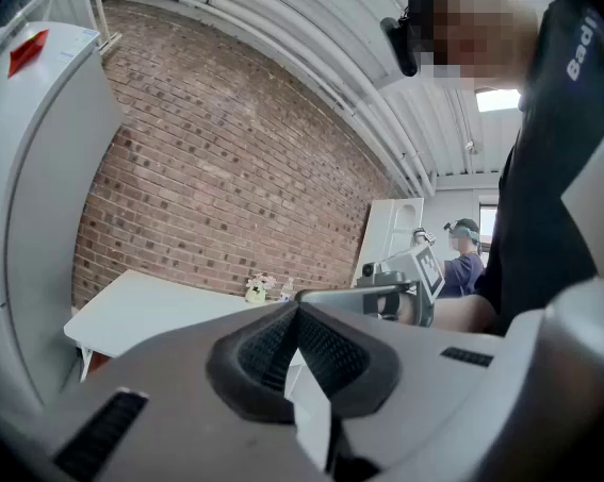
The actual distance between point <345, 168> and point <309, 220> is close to 0.67 m.
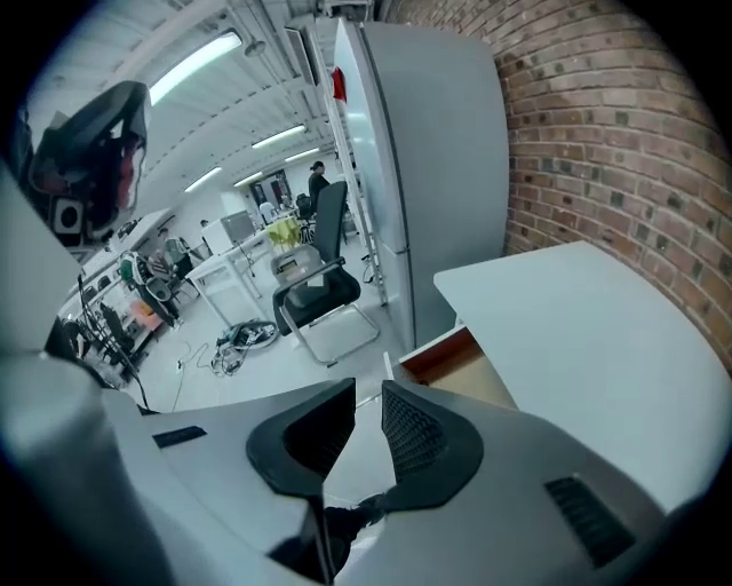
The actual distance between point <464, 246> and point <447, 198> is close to 0.22 m.
